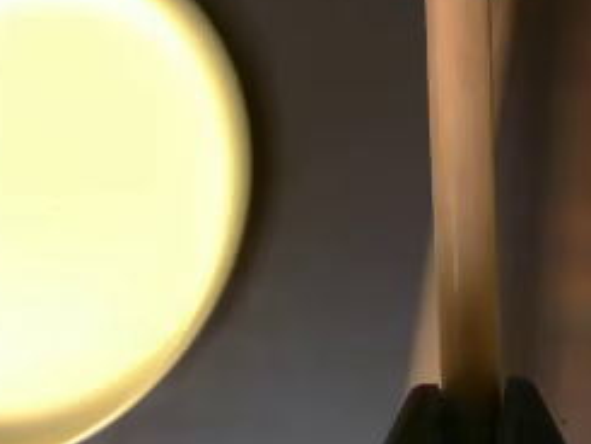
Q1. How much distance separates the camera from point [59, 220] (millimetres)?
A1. 309

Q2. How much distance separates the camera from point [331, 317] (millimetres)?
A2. 279

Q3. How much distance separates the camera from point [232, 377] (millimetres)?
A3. 287

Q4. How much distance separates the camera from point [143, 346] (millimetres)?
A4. 291

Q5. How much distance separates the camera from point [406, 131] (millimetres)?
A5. 280

